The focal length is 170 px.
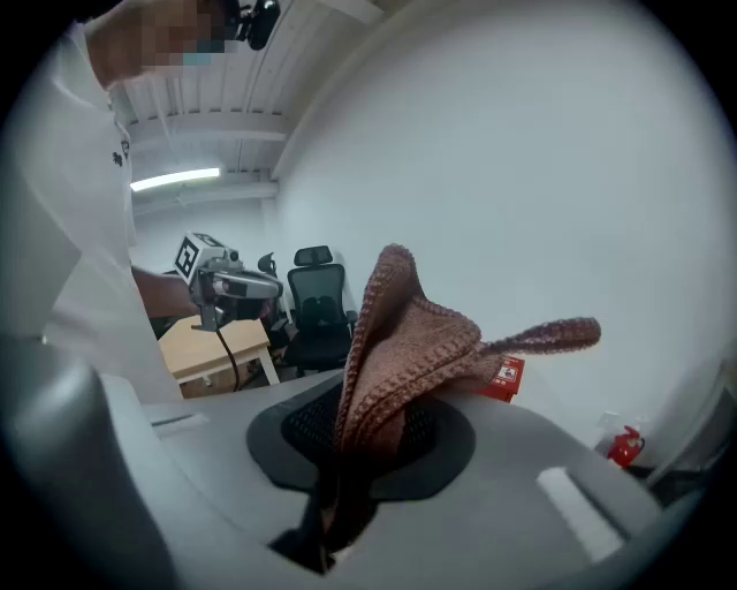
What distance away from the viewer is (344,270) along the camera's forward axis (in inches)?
54.79

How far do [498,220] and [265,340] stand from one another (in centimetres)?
106.4

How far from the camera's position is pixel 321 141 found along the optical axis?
1236 millimetres

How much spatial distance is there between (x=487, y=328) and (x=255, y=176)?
11.686ft

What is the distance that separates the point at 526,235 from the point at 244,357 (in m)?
1.184

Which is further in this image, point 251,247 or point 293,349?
point 251,247

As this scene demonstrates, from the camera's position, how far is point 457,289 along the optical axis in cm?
73.5

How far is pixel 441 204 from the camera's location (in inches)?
27.78

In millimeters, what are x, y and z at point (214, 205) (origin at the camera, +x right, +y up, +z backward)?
(-2433, 1355, -2043)

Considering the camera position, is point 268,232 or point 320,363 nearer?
point 320,363

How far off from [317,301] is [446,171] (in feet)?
3.993

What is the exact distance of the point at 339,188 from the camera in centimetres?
121.2

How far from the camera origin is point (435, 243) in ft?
2.565

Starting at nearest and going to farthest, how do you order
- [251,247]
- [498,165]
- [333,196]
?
[498,165] → [333,196] → [251,247]

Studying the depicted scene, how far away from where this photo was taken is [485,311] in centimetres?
64.4

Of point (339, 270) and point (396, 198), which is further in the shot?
point (339, 270)

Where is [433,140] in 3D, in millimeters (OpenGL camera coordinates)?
(298, 698, -623)

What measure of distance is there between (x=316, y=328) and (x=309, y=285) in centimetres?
36.0

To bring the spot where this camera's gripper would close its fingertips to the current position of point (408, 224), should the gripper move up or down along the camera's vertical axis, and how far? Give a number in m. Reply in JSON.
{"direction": "up", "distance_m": 0.405}

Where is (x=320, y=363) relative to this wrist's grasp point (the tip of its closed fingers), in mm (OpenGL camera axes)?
(-296, -402, -923)

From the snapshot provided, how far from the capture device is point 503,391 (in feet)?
1.505

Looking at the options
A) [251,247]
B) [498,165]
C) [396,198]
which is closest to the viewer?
[498,165]

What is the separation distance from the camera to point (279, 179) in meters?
2.173

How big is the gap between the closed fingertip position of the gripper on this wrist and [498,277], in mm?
706

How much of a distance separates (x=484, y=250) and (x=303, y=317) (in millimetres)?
1293

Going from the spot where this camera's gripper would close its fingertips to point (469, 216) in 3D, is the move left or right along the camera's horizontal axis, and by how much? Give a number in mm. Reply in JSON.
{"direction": "right", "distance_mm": 419}

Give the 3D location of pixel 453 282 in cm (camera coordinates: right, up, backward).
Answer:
(38.7, 3.9, -75.2)
